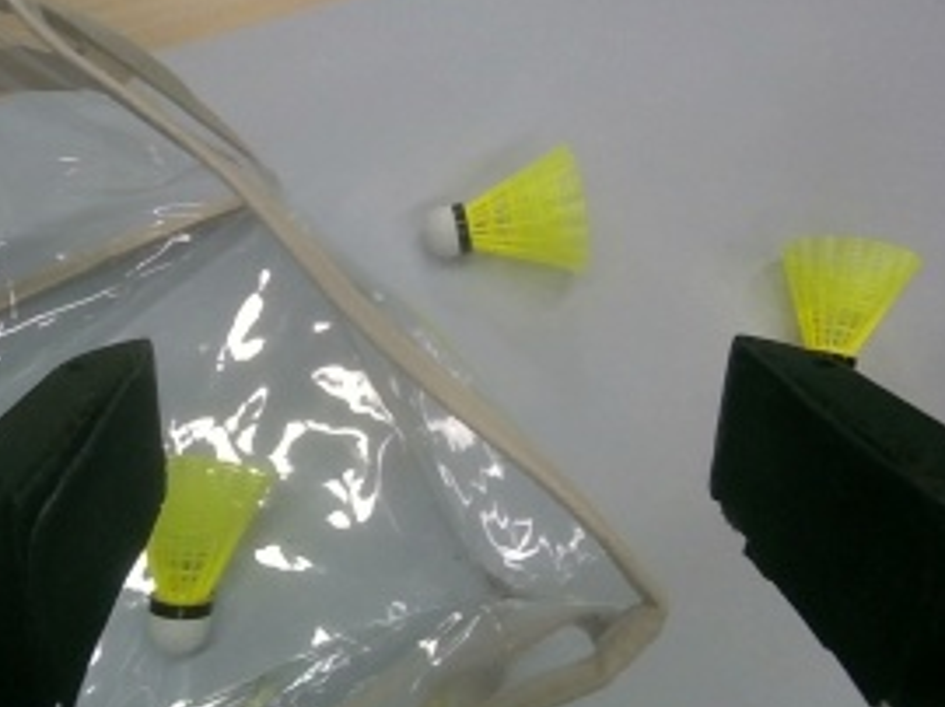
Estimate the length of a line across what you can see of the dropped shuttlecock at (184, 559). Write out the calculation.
Actual size ≈ 7.6 cm
Endpoints: (154, 635), (223, 463)
Apparent size = √((223 − 154)² + (635 − 463)²) = 185 px
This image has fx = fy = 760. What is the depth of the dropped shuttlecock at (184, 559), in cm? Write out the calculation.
Depth = focal length × actual size / apparent size = 760 × 7.6 / 185 = 31.2 cm
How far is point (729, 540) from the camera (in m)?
0.38
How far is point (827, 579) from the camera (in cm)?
7.8
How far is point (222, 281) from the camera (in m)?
0.38
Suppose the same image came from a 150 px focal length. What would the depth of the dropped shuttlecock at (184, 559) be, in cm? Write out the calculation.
Depth = focal length × actual size / apparent size = 150 × 7.6 / 185 = 6.2 cm
